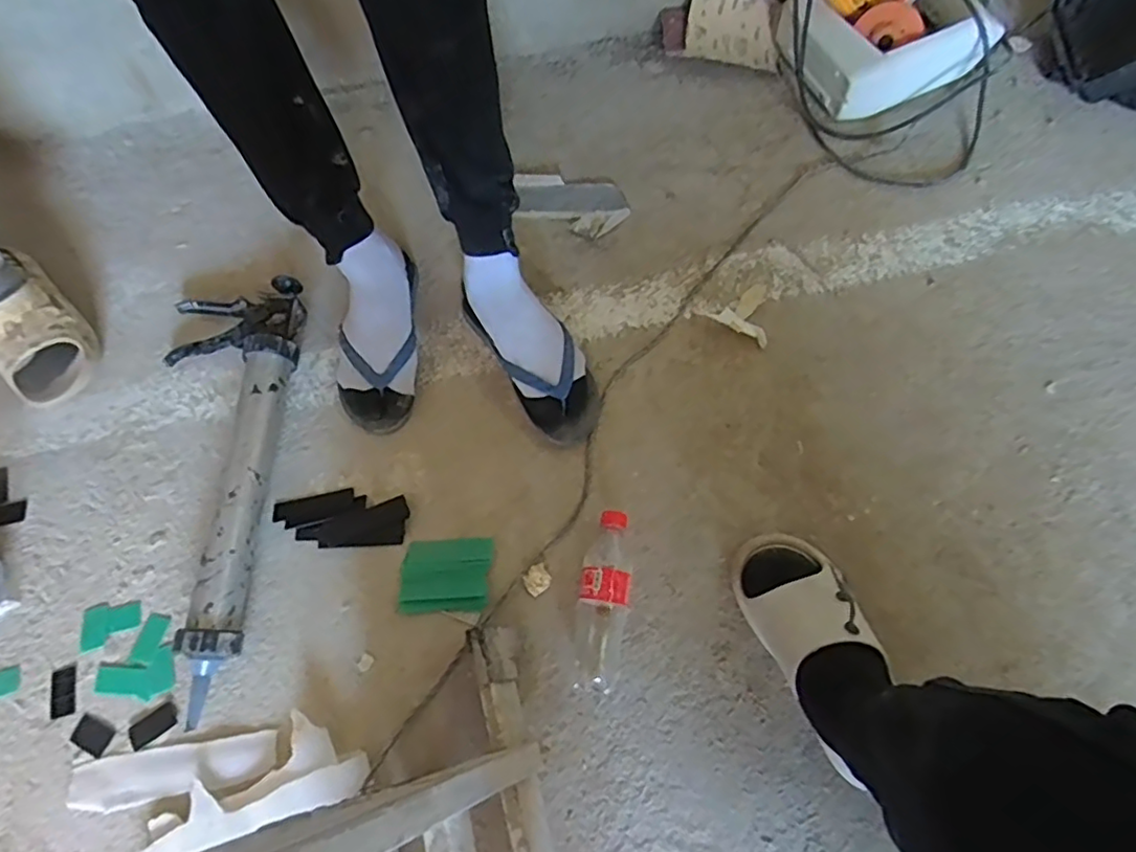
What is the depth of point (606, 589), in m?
0.679
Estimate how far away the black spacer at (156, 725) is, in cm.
70.3
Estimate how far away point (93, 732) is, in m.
0.702
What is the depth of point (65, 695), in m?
0.721
